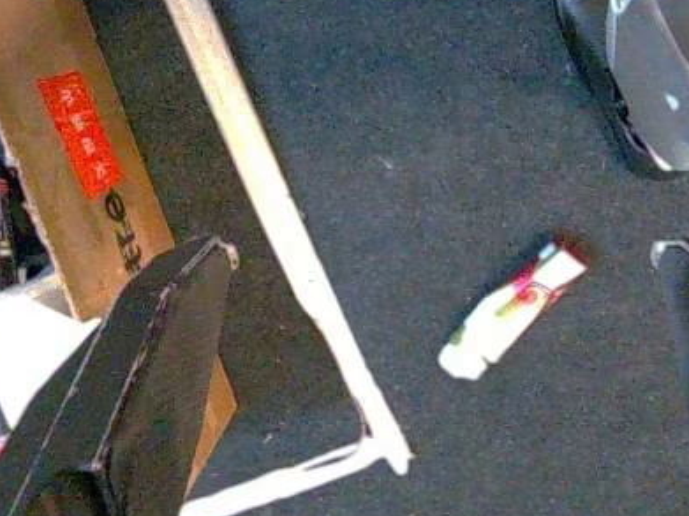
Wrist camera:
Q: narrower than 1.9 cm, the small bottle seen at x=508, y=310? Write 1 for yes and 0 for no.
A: 0
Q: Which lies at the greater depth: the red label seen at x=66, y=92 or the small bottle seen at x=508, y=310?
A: small bottle
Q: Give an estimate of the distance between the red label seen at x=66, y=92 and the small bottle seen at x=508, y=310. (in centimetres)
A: 39.2
